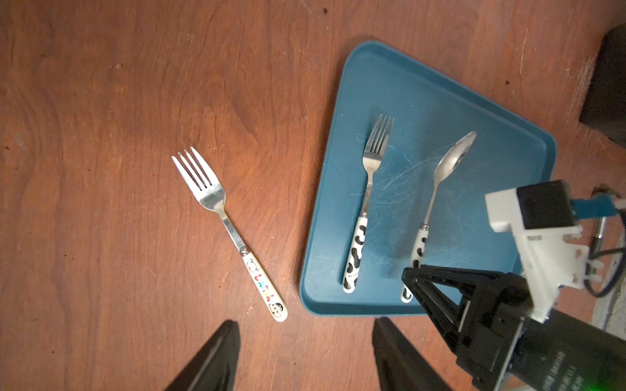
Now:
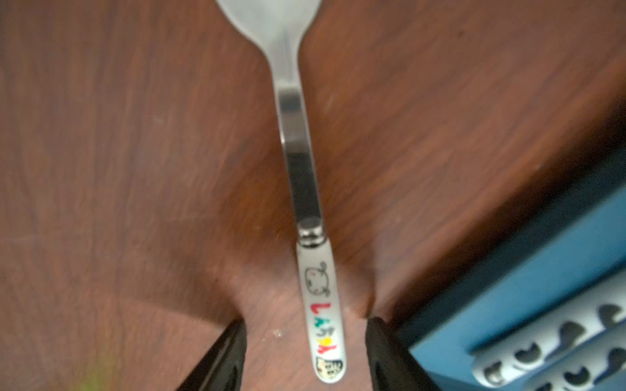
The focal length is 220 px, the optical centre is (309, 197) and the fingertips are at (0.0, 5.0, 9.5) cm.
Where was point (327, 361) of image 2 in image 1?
[273, 304]
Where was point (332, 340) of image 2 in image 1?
[270, 291]
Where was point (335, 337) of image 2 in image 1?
[270, 289]
